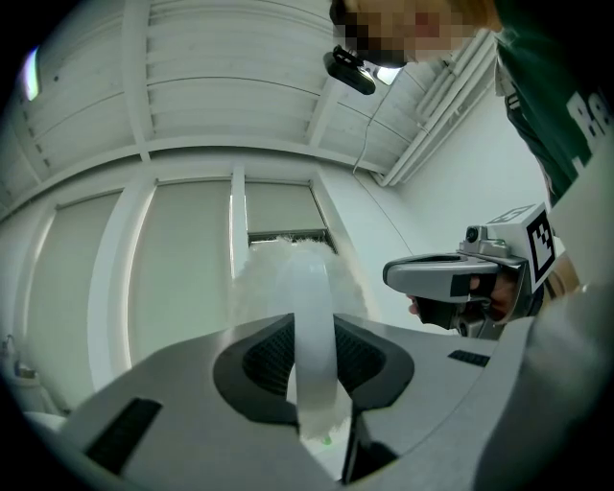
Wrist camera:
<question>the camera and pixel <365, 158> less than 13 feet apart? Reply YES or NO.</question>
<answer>YES</answer>
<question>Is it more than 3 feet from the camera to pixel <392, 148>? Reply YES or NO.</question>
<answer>YES</answer>
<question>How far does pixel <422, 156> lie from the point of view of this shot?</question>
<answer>5.0 feet or so.</answer>
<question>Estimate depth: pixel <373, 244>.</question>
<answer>Estimated at 3.7 feet.</answer>
